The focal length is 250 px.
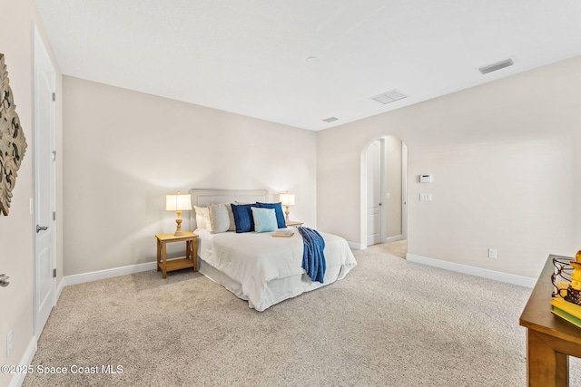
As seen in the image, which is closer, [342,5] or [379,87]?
[342,5]

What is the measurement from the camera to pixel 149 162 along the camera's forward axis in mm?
3908

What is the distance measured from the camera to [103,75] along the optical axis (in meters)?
3.33

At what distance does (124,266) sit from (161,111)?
7.98 ft

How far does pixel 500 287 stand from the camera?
3230 millimetres

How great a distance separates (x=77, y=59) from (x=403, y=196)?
6.72 metres

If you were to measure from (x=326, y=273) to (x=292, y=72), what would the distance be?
2.64m

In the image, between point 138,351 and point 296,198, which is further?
point 296,198

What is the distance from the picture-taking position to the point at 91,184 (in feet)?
11.3

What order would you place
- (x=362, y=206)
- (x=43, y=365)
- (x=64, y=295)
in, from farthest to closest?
1. (x=362, y=206)
2. (x=64, y=295)
3. (x=43, y=365)

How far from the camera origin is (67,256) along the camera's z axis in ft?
10.8

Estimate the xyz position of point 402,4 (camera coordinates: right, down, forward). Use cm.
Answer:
(92, -155, 209)

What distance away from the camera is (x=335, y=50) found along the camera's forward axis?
2742mm

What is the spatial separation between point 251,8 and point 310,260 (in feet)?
8.54

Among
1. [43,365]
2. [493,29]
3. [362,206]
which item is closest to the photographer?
[43,365]

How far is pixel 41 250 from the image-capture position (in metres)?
2.26

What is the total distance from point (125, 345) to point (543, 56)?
5108 millimetres

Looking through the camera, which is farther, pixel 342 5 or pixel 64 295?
pixel 64 295

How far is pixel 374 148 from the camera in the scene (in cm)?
582

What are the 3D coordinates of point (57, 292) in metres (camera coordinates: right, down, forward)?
(-2.65, 1.13, 2.89)

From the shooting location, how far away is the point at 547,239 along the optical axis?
3111 mm

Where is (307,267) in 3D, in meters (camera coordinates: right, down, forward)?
(0.20, 0.88, 3.01)

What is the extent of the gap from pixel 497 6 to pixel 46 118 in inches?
168
